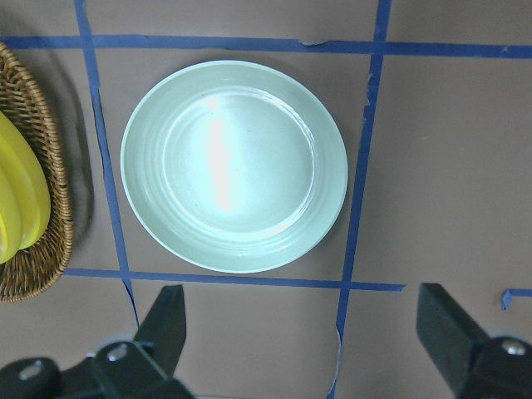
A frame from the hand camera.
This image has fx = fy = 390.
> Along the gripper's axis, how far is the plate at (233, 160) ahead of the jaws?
~7.9 inches
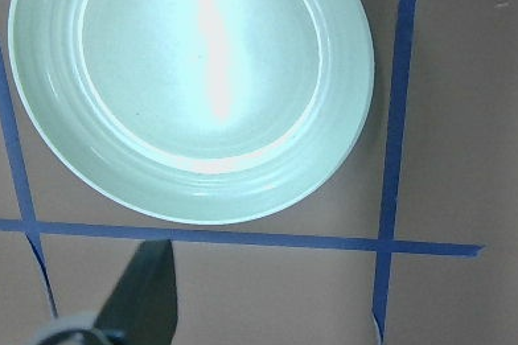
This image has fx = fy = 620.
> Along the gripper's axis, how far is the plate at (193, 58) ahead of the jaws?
~7.8 inches
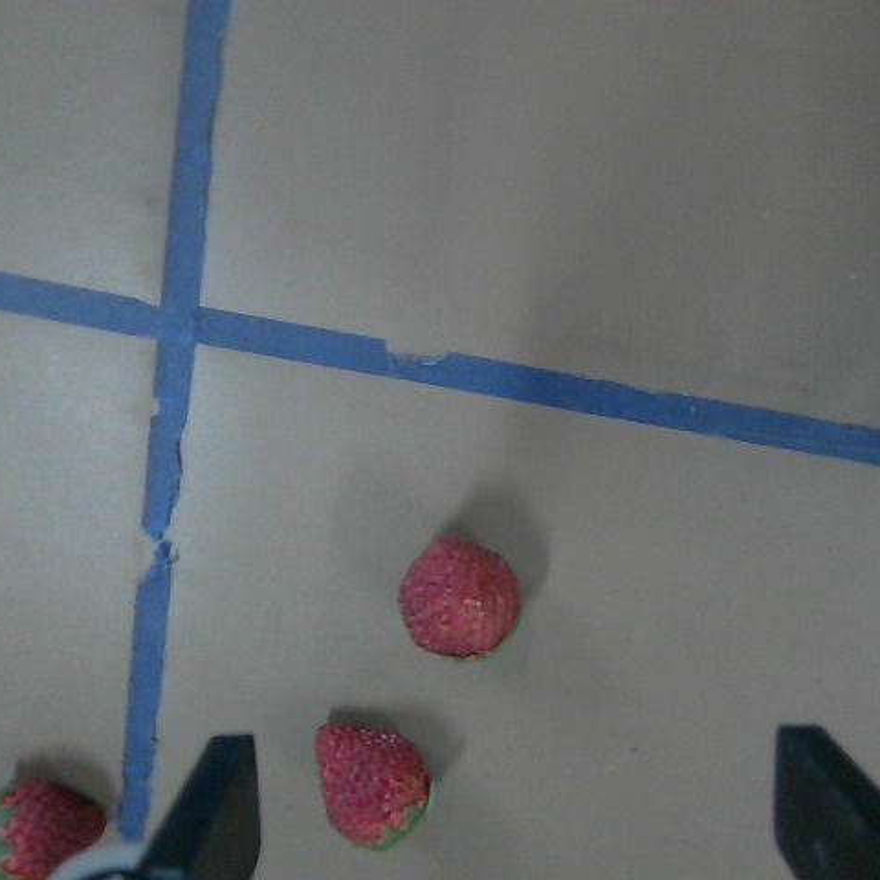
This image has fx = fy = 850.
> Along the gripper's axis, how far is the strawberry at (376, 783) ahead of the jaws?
~2.9 inches
